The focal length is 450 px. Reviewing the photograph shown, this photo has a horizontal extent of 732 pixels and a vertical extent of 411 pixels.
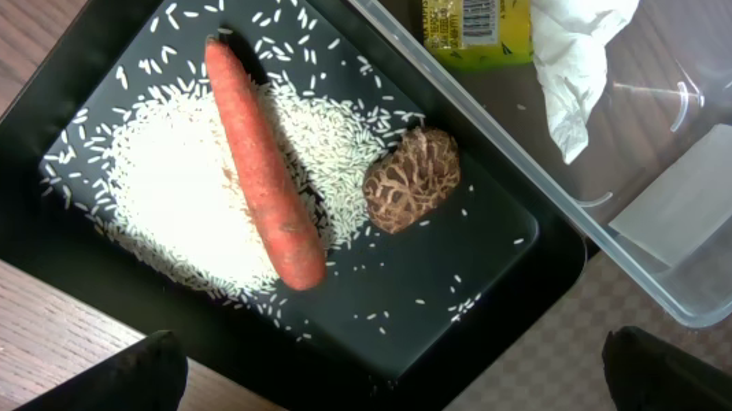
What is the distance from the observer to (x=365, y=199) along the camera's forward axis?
24.7 cm

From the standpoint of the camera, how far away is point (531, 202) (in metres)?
0.271

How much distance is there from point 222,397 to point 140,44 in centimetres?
22.3

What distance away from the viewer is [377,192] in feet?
0.788

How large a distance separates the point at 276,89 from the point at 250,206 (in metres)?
0.062

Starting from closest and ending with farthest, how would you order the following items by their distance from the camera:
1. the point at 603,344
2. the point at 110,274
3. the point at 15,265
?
the point at 15,265
the point at 110,274
the point at 603,344

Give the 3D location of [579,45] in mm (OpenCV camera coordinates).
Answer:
(111, -83, 222)

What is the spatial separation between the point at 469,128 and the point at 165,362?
18.6 cm

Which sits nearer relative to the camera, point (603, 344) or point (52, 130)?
point (52, 130)

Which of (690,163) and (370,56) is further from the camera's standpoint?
(690,163)

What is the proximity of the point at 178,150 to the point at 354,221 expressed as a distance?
0.103 metres

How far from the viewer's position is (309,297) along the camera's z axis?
282 mm

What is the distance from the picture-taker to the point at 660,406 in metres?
0.076

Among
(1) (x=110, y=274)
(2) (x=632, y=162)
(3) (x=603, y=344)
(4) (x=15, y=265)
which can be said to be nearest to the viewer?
(4) (x=15, y=265)

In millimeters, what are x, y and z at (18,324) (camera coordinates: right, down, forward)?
(-199, 68, 269)

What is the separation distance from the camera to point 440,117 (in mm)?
243

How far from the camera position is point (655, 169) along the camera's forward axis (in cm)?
27.6

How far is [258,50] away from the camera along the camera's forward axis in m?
0.226

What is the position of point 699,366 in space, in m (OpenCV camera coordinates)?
(0.055, 0.026, 0.069)

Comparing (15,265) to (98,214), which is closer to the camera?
(15,265)

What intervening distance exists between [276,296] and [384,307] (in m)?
0.069

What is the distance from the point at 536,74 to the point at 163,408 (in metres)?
0.238

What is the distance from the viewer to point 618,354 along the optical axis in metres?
0.089
